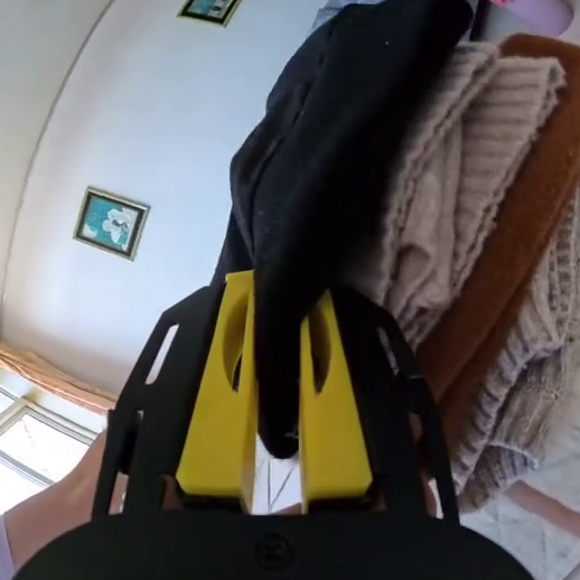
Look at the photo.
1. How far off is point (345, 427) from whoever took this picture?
around 0.07m
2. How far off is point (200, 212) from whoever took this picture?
around 2.45m
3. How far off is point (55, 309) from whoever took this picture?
around 2.48m
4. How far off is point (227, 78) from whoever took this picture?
around 2.28m
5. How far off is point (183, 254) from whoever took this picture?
around 2.49m
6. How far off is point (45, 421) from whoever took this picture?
around 2.25m
